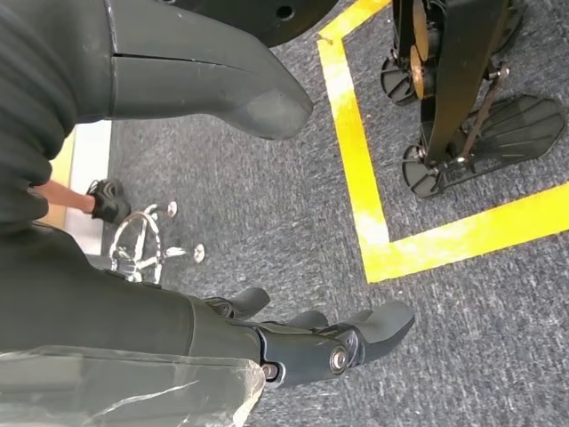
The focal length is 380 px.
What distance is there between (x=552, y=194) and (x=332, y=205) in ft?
1.16

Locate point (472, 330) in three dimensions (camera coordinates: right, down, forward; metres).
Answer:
(0.264, 0.165, 0.518)

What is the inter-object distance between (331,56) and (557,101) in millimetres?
430

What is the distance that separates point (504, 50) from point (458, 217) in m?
0.26

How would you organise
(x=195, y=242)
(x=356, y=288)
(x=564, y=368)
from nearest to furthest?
(x=564, y=368) < (x=356, y=288) < (x=195, y=242)

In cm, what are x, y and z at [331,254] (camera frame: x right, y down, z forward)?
(8.7, 7.7, 70.4)

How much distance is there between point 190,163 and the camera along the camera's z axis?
42.12 inches

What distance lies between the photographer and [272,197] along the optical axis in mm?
831

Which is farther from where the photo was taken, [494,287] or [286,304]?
[286,304]

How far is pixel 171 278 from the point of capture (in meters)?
1.06

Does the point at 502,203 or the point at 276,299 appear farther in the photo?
the point at 276,299

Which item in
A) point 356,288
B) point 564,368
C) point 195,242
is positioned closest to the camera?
point 564,368

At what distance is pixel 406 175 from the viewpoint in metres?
0.61

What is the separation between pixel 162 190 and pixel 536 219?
3.189ft

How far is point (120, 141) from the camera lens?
4.630 feet

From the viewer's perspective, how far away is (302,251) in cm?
75.2

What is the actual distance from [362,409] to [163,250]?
2.322 feet

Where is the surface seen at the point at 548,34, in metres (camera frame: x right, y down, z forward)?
(0.365, -0.247, 0.503)

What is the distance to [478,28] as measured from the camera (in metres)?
0.29

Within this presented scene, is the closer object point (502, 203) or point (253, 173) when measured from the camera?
point (502, 203)

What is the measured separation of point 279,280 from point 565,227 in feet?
1.65

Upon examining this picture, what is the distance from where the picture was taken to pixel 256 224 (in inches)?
33.63

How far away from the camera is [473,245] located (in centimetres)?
53.2
